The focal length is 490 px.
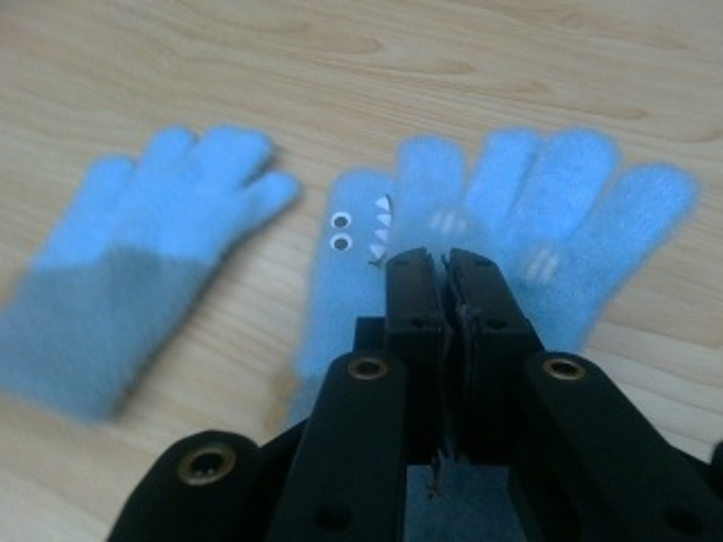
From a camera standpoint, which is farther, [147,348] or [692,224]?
[692,224]

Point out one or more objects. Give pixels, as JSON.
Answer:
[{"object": "face glove", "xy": [498, 226]}]

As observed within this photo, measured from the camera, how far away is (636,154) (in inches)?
8.19

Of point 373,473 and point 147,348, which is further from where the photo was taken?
point 147,348

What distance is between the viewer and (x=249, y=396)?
0.166 meters

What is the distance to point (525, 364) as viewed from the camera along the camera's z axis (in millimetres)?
73

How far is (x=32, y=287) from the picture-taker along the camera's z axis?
0.176 metres

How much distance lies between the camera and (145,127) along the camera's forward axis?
0.763 feet

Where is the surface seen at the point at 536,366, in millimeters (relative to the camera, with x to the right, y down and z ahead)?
(26, 14, 72)

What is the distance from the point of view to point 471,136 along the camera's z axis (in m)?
0.219

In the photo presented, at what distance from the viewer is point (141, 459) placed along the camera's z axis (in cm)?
15.9

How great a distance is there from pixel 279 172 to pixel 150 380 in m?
0.093

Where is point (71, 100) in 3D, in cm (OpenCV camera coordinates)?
(-14.1, -8.3, 24.5)

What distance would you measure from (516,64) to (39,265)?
227 millimetres

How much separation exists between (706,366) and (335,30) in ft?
0.760

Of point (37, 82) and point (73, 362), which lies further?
point (37, 82)

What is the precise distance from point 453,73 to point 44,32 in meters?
0.221

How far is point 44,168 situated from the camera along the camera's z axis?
0.223 metres
